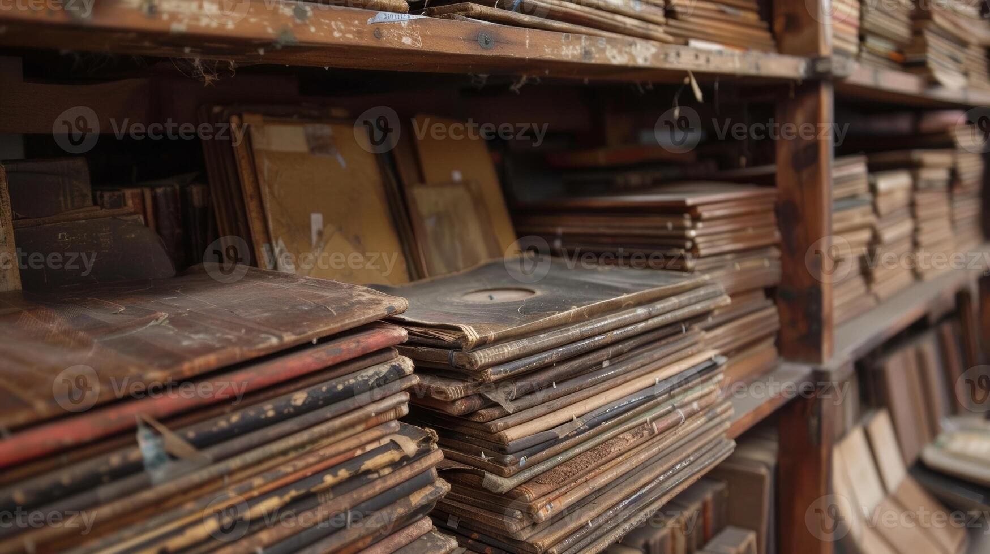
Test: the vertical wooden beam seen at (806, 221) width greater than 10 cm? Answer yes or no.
no

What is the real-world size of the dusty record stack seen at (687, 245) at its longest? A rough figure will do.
39 cm

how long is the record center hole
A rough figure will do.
8 cm

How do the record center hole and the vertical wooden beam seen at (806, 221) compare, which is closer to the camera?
the record center hole

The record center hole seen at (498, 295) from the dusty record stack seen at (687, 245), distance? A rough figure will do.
32 cm

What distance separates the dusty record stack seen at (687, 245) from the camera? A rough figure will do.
117 cm

